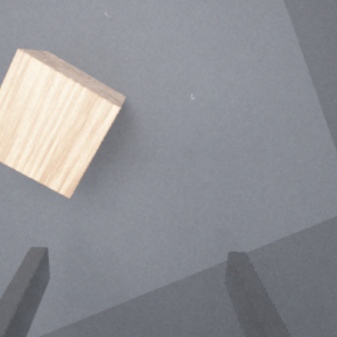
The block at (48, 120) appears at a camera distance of 0.134 m.
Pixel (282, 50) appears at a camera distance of 0.177 m.
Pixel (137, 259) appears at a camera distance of 0.207 m.
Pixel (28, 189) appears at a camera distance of 0.188 m.
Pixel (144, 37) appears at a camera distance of 0.170 m.
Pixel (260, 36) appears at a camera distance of 0.174 m.
